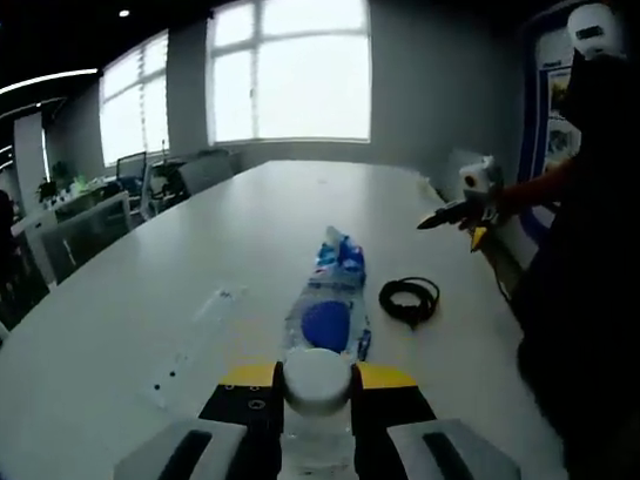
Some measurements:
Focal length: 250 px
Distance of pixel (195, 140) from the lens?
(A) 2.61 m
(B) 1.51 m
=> (A) 2.61 m
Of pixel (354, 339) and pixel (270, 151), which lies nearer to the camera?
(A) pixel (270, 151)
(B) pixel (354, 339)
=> (B) pixel (354, 339)
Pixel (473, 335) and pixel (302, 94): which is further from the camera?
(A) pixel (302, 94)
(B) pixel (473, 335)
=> (A) pixel (302, 94)
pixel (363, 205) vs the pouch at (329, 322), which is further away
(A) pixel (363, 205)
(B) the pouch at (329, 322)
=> (A) pixel (363, 205)
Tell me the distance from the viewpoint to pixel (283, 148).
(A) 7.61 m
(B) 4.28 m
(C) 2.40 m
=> (C) 2.40 m
